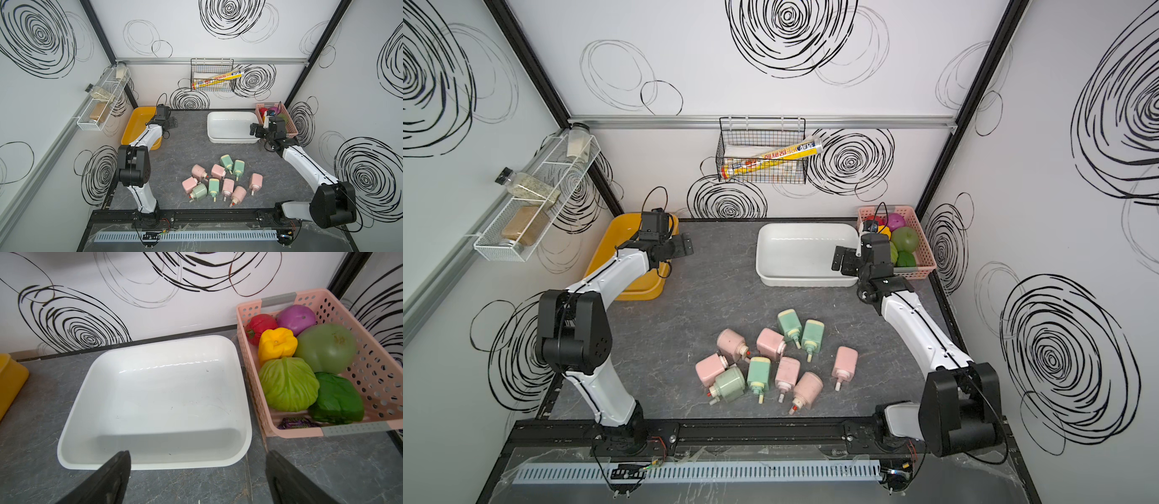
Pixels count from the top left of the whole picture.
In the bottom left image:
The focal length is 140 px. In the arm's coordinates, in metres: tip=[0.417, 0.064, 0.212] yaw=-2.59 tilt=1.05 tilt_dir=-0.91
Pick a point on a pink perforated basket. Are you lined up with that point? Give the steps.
Pink perforated basket: at (294, 430)
Where the gripper would land if lowered straight down: (214, 467)
Offset right in the picture ≈ 0.115 m
Offset up in the picture ≈ 0.041 m
Picture right, in the arm's axes = (cos(yaw), sin(yaw)) = (cos(-2.59), sin(-2.59)) = (-0.852, -0.524)
Picture up, in the arm's axes = (-sin(yaw), cos(yaw)) = (0.524, -0.852)
Move = offset right × picture right + offset up × picture up = 0.115 × (-0.852, -0.524) + 0.041 × (0.524, -0.852) = (-0.076, -0.095) m
Target = tip + move = (0.417, 0.064) + (-0.076, -0.095) = (0.341, -0.031) m
Distance to move = √((-0.076)² + (-0.095)²) = 0.122 m
Lined up (within 0.02 m)? 0.122 ≥ 0.02, so no
